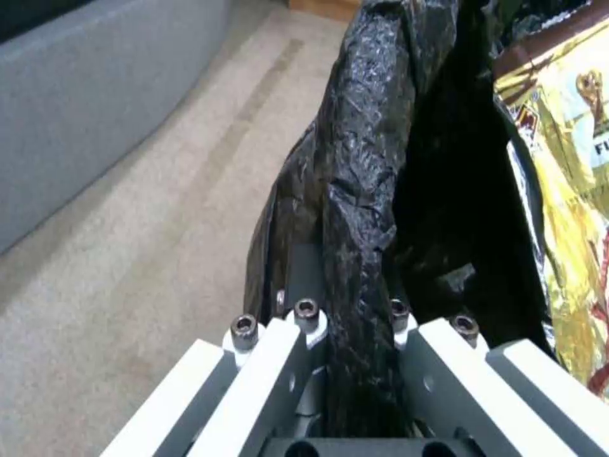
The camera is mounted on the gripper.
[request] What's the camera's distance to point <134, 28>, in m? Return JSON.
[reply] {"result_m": 0.506}
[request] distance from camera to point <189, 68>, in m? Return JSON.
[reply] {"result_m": 0.682}
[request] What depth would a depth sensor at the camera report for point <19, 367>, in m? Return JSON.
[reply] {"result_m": 0.339}
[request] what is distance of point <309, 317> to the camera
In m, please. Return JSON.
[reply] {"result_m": 0.096}
